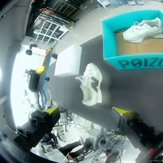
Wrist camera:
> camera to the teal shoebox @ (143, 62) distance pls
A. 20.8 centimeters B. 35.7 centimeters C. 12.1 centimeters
A
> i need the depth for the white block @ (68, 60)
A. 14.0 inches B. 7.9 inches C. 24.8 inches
C
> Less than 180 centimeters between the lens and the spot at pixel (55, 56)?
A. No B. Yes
B
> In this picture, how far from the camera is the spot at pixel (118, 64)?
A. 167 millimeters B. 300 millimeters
B
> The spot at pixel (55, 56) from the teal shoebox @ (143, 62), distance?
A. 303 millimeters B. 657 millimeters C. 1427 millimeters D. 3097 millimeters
C
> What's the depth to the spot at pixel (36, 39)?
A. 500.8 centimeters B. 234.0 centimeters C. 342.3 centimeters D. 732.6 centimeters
C
